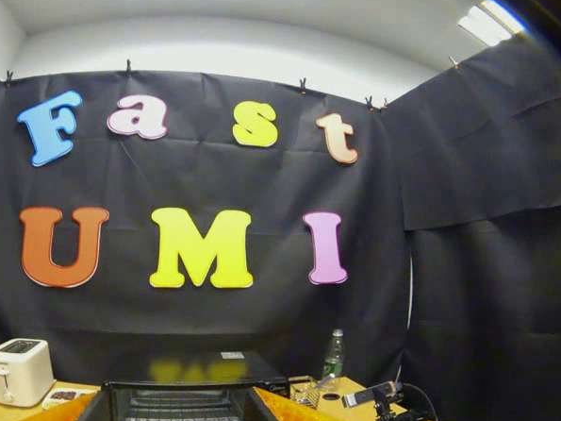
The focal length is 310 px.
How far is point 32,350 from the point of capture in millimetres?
438

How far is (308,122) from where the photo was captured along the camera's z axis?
125.4 centimetres

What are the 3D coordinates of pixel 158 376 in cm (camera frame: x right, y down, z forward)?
(-18.9, 31.5, 40.3)

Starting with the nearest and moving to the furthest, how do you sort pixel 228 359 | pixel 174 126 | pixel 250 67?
pixel 228 359 → pixel 174 126 → pixel 250 67

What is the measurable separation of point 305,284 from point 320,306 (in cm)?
10.4

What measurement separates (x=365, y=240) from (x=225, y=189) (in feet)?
1.928

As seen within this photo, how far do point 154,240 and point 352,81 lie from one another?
4.546 ft

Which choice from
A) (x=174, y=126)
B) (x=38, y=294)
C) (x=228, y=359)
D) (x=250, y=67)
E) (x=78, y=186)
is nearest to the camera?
(x=228, y=359)

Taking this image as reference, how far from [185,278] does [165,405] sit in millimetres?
460

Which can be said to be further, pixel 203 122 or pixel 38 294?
pixel 203 122

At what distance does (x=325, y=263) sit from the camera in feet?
3.500

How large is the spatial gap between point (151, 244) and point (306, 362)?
2.319 feet

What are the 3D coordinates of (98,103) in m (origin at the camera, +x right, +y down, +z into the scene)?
(-0.637, -0.505, 0.939)

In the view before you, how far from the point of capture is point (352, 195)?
1.189 meters

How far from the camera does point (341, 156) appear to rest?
1.266 m

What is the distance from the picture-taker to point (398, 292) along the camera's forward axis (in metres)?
1.157

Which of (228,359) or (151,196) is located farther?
(151,196)

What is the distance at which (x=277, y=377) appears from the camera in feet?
1.510

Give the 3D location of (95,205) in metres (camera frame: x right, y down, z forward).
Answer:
(-0.582, -0.038, 0.836)

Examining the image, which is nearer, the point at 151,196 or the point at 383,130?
the point at 151,196

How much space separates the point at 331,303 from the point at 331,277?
10.3cm

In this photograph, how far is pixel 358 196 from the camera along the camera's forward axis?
1199mm

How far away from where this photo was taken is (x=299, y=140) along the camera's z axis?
3.952ft
